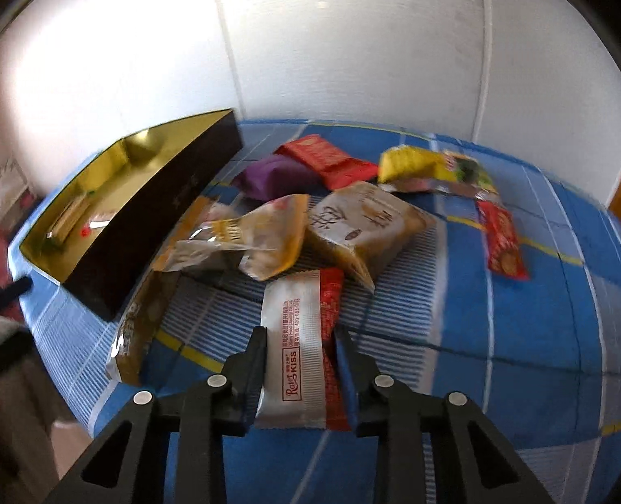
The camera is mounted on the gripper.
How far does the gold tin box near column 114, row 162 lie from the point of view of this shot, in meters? about 0.334 m
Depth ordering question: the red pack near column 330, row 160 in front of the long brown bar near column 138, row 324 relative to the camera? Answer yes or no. no
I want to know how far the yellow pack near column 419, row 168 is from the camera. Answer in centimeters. about 18.4 cm
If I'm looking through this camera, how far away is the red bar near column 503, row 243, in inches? about 5.4 in
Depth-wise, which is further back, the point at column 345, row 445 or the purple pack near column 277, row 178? the purple pack near column 277, row 178
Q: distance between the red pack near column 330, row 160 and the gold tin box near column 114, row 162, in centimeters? about 40.3 cm
